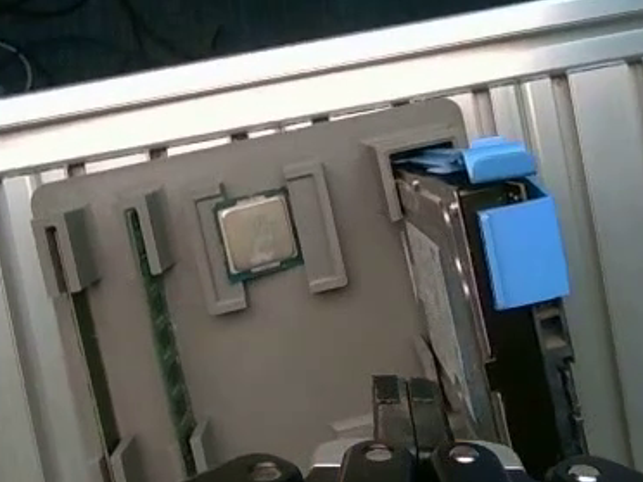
**Question:** In the real world, how wide is the processor chip, in metres? A rough figure will do. Number only.
**Answer:** 0.03

